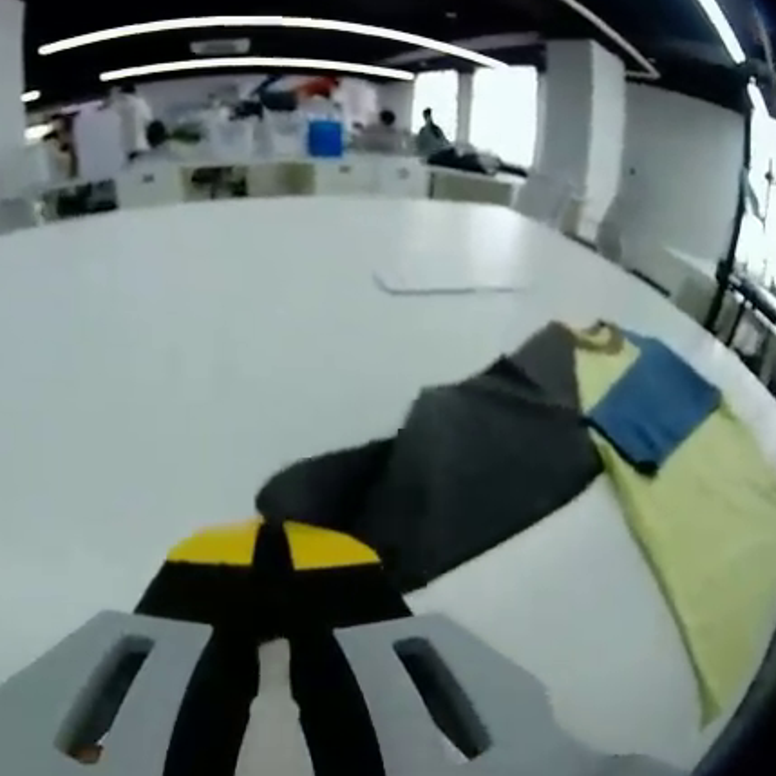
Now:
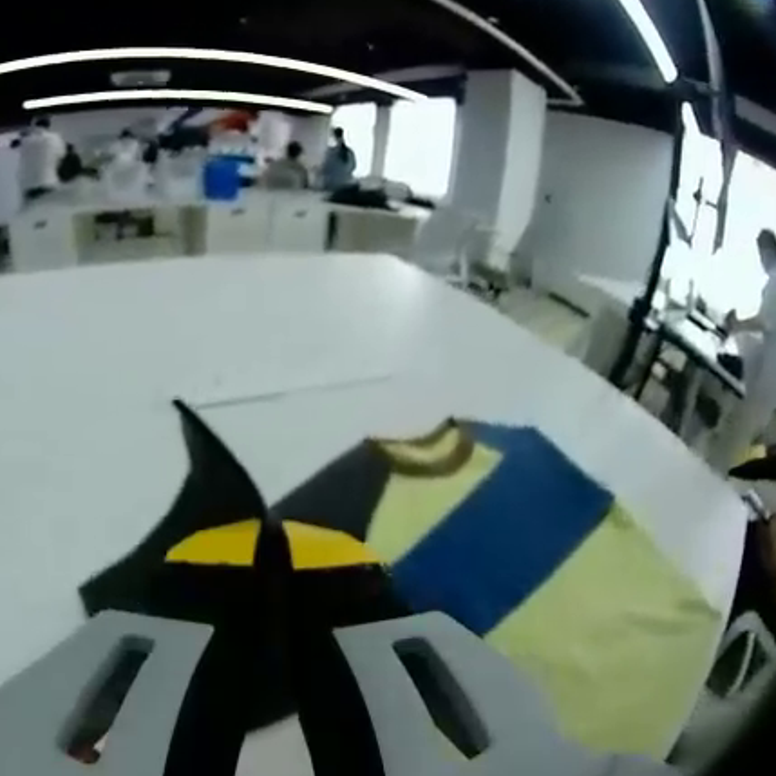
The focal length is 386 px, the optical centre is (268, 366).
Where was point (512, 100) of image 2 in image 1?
[593, 71]
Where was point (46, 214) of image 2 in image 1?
[152, 168]
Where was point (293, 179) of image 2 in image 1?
[389, 143]
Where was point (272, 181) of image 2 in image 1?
[368, 144]
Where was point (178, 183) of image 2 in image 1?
[283, 140]
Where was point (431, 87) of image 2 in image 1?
[510, 55]
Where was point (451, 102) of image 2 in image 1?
[532, 70]
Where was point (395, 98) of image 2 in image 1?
[476, 65]
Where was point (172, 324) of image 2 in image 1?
[353, 241]
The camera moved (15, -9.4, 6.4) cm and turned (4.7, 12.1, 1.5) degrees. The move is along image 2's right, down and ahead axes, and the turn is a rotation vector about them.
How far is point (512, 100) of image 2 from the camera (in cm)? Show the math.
Match in image 1: (593, 71)
Lens distortion: too large to triangulate
Estimated depth ≈ 249.9 cm
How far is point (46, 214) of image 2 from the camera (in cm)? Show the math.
Match in image 1: (152, 168)
Lens distortion: too large to triangulate
Estimated depth ≈ 175.0 cm
